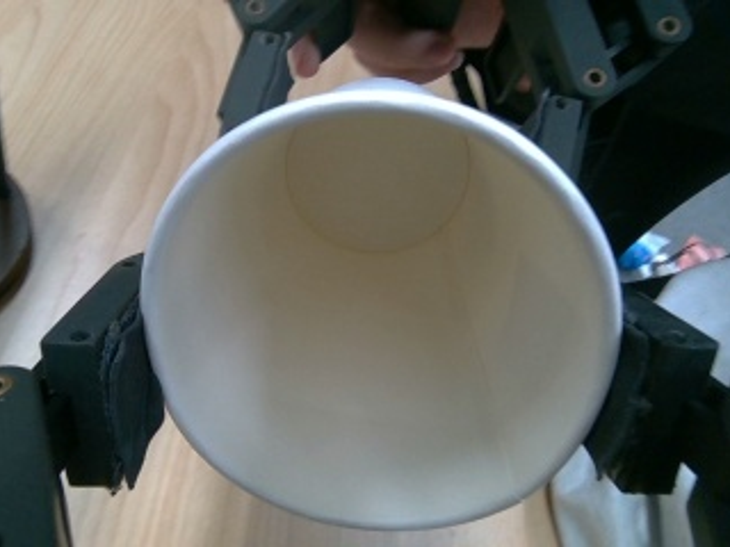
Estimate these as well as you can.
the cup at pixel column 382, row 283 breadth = 2.8 in
